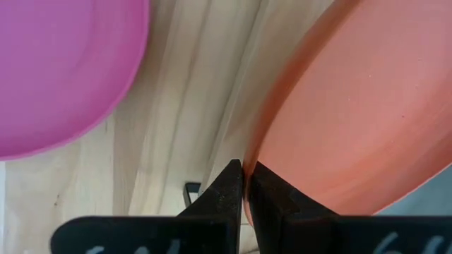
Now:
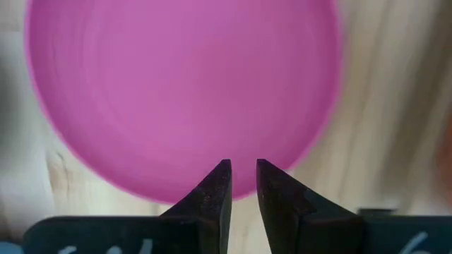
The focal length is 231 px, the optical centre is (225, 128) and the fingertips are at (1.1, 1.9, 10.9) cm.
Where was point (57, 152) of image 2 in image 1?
out of view
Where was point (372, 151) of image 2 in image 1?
[196, 126]
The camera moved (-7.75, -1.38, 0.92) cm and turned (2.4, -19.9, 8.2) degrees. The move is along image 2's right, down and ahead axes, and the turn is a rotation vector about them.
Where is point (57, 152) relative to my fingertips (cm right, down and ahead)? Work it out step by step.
Same point in image 1: out of view, so can't triangulate
Depth by eye ≈ 17.9 cm
Right of the camera ≈ -13.2 cm
Down from the camera ≈ 1.9 cm
Offset = (right, down, depth) − fingertips = (-13.2, 1.9, 17.9) − (1.1, 1.9, 10.9) = (-14.3, 0.0, 7.0) cm
Would closing now pinch that exact spot? no
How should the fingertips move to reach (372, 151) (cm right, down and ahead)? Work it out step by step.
Same point in image 1: (196, 126)
Lens distortion: small
With the camera's turn undone = (196, 126) rotated by (-2.4, 19.9, -8.2) degrees = (278, 134)
Disparity in x = 278 − 372 = -94 px
Pixels from centre = 278 − 225 = 53 px
Depth = (focal length × move right − pixels from centre × move ahead) ÷ disparity = (231 × (-7.75) − 53 × 0.92) ÷ (-94) = (-1790.25 − 48.76) ÷ (-94) = -1839.01 ÷ (-94) = 19.6 cm
Right of the camera = (x − centre x) × depth ÷ focal length = (372 − 225) × 19.6 ÷ 231 = 12.5 cm
Down from the camera = (y − centre y) × depth ÷ focal length = (151 − 128) × 19.6 ÷ 231 = 2.0 cm
Offset = (right, down, depth) − fingertips = (12.5, 2.0, 19.6) − (1.1, 1.9, 10.9) = (11.4, 0.1, 8.7) cm
Would closing now pinch that exact spot? no
